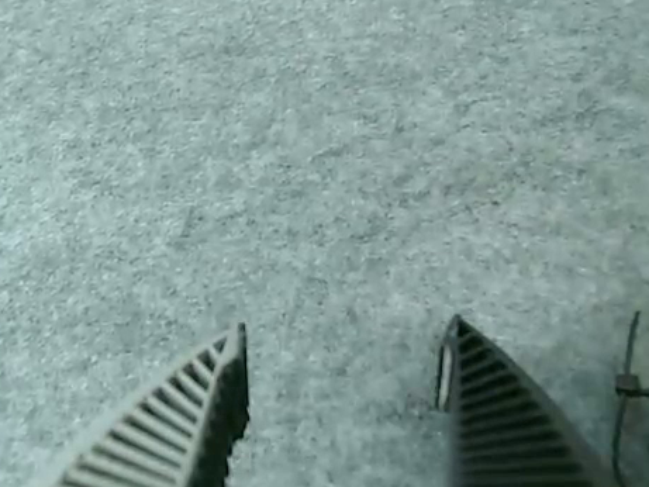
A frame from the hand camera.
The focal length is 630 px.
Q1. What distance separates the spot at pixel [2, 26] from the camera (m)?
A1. 0.342m, roughly.

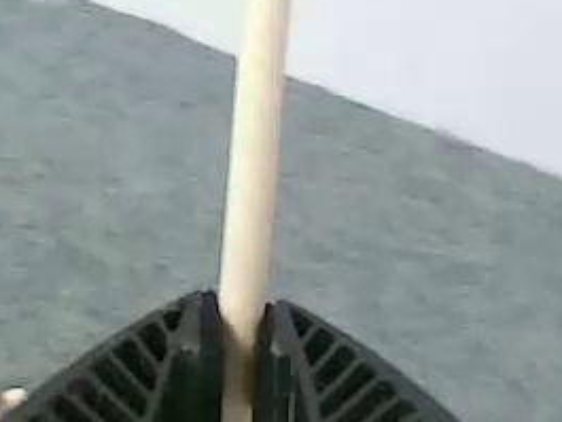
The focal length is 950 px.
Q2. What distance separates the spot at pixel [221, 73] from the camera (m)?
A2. 0.567m, roughly.

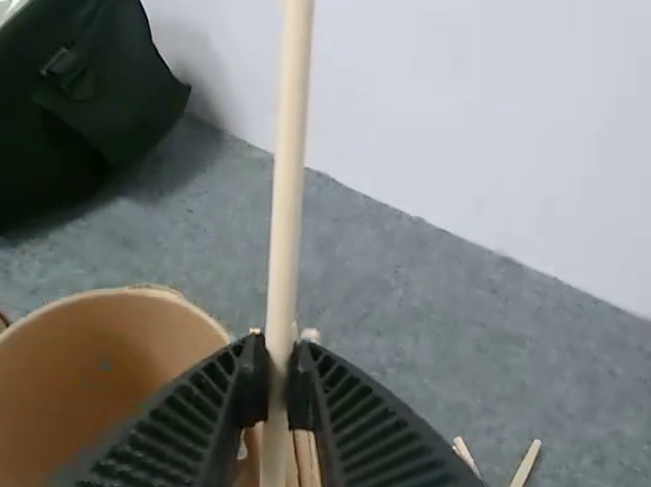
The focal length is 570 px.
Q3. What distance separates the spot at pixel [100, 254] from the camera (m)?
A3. 0.515m, roughly.

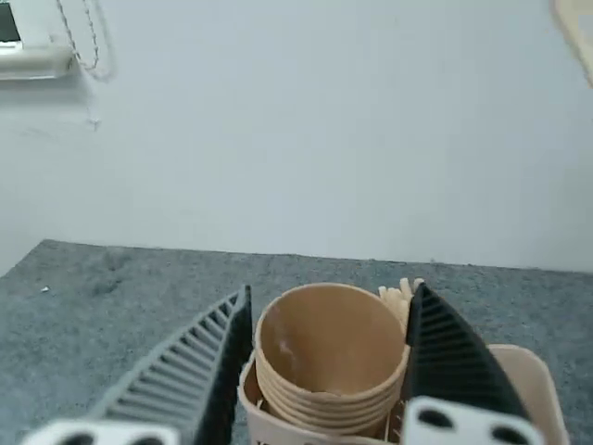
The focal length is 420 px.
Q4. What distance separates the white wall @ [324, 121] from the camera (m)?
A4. 0.533m, roughly.

